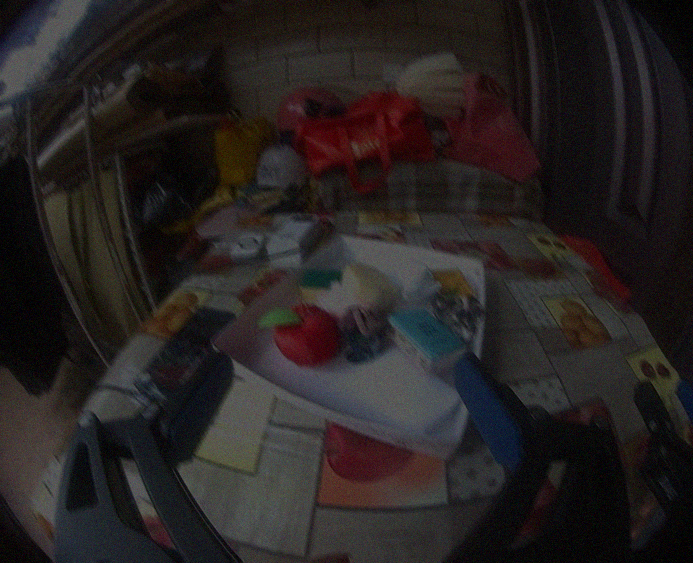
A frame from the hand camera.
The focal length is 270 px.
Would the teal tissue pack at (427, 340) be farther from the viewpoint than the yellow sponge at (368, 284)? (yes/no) No.
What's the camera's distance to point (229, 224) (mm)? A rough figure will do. Along the camera's viewing axis, point (229, 224) is 835mm out.
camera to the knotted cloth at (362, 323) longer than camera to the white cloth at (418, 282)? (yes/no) No.
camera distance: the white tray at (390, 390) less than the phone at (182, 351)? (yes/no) Yes.
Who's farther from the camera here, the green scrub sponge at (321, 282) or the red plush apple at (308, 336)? Of the two, the green scrub sponge at (321, 282) and the red plush apple at (308, 336), the farther is the green scrub sponge.
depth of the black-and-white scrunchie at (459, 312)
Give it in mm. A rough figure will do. Measured from the camera, the black-and-white scrunchie at (459, 312) is 264mm away.
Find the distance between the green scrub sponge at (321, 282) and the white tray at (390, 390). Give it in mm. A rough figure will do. The distance separating the green scrub sponge at (321, 282) and the white tray at (390, 390) is roughly 174mm.
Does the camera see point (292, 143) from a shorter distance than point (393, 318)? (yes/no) No.
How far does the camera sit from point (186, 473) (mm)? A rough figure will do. Relative to the camera, point (186, 473) sits at a depth of 160mm.
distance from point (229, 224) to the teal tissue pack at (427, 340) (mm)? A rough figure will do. In the real scene, point (229, 224) and the teal tissue pack at (427, 340) are separated by 802mm, point to point.
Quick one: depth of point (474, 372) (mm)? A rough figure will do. The depth of point (474, 372) is 91mm.
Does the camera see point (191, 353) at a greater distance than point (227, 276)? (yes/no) No.
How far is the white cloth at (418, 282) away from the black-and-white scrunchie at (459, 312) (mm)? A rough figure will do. Measured point to point, the white cloth at (418, 282) and the black-and-white scrunchie at (459, 312) are 59mm apart.
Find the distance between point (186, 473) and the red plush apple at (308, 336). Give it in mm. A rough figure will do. The estimated distance from the red plush apple at (308, 336) to point (186, 473) is 182mm.
